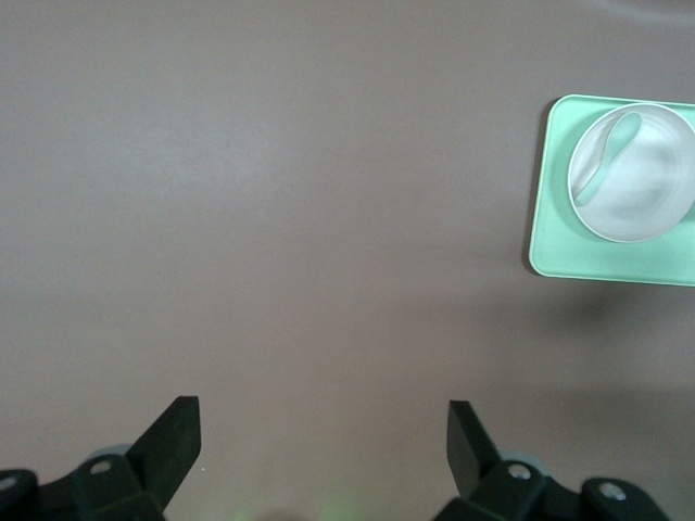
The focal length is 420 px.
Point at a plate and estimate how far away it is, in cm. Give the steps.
Pixel: (645, 194)
Opposite edges: (630, 104), (630, 241)
Size in the image = 241 - 104 = 137 px
True size ~ 19.3 cm
Depth = focal length * true size / size in the image = 420 * 19.3 / 137 = 59.2 cm
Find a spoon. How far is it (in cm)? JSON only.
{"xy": [628, 124], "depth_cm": 58.9}
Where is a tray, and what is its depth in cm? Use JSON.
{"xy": [566, 249], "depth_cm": 63.9}
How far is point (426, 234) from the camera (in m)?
0.634
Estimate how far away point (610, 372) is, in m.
0.677
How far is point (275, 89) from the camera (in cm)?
59.6
